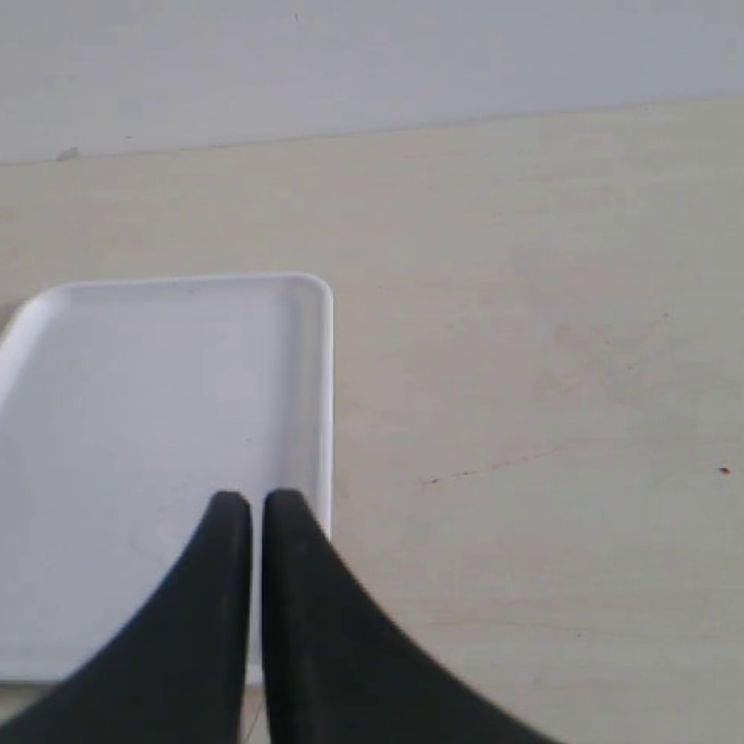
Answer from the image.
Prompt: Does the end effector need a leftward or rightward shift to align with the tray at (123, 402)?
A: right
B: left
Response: B

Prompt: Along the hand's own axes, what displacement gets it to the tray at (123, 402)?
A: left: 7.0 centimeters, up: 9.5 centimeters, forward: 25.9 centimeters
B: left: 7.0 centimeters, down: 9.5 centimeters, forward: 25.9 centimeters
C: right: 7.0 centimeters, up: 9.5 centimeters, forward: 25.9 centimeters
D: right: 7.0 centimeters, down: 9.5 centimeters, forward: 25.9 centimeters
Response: B

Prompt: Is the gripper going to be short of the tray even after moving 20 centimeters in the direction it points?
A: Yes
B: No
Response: A

